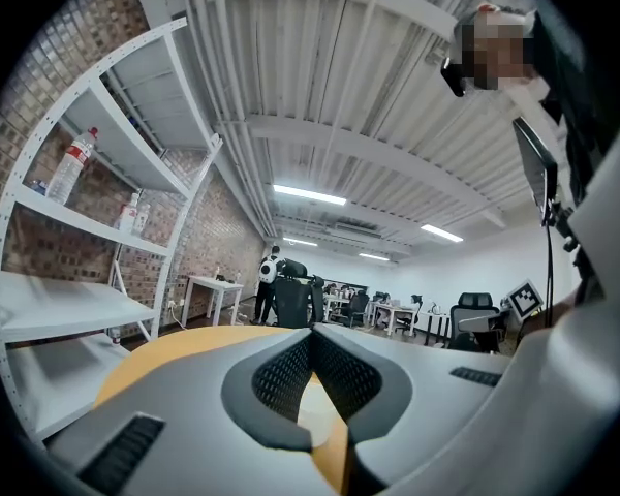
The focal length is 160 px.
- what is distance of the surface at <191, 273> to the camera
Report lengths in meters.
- 1.816 meters
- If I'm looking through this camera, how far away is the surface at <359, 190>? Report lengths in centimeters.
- 274.3 centimeters
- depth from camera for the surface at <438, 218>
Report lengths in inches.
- 111.4 inches
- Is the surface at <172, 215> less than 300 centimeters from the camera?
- Yes
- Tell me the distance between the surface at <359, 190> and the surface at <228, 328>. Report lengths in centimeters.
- 287.4 centimeters
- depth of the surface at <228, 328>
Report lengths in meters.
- 0.579 meters
